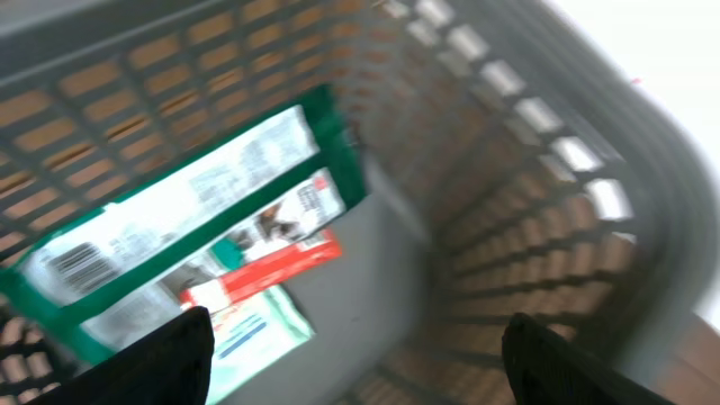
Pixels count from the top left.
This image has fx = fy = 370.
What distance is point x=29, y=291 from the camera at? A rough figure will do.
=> 0.27 meters.
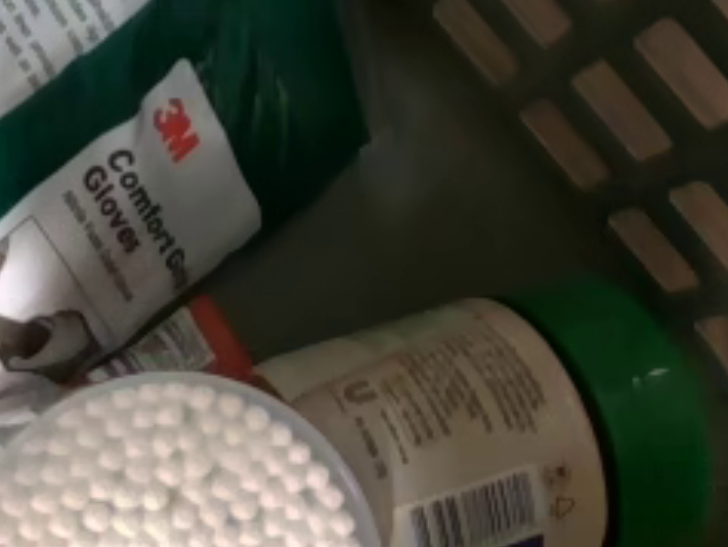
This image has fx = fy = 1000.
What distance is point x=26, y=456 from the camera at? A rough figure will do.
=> 0.15 meters.
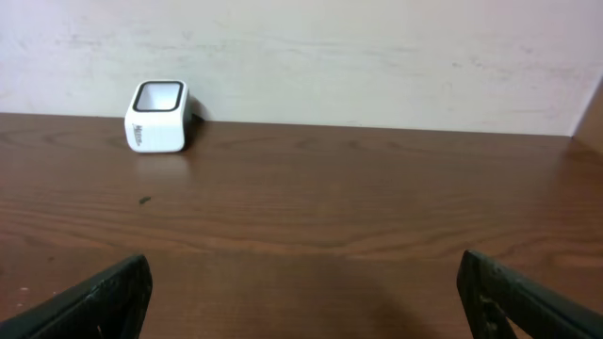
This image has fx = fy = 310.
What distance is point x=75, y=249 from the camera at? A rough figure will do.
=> 0.32 meters.
